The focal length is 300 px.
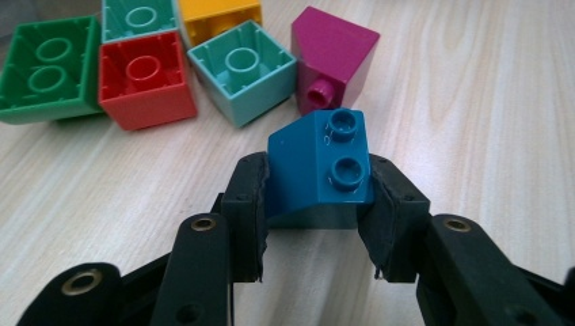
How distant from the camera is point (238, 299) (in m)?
0.098

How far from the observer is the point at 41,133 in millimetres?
127

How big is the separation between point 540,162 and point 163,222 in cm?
15.3

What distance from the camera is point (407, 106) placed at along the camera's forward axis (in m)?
0.134

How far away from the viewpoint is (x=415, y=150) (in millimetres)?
124

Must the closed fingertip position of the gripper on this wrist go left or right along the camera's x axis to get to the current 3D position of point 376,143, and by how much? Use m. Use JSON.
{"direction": "right", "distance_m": 0.028}

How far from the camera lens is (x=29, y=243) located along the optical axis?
10.6cm

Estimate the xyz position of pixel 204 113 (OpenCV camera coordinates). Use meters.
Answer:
(-0.037, -0.022, 0.132)

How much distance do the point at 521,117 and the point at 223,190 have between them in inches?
5.31

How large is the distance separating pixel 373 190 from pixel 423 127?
66mm

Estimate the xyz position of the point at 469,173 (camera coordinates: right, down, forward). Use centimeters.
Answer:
(7.4, 0.4, 11.9)

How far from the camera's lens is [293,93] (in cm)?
13.5

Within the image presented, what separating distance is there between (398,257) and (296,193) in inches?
1.18

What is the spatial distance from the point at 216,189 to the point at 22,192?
7.7 centimetres

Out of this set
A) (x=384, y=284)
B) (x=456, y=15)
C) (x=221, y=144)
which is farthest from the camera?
(x=456, y=15)

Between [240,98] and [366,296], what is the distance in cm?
8.2

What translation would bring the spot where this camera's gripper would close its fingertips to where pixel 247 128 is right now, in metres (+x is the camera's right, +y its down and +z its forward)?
(-0.027, -0.023, 0.015)

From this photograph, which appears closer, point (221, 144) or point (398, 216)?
point (398, 216)

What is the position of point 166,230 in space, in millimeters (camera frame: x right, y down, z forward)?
(-45, 25, 108)

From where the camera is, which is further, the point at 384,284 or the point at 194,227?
the point at 384,284

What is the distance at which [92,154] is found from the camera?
123mm

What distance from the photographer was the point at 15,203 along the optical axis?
0.113 meters

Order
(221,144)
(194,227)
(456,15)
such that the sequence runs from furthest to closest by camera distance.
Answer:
(456,15)
(221,144)
(194,227)

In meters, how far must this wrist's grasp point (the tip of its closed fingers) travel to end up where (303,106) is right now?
0.033

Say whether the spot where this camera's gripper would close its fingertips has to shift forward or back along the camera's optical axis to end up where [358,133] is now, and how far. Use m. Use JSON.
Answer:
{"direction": "back", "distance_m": 0.032}

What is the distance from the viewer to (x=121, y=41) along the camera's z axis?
0.118 meters
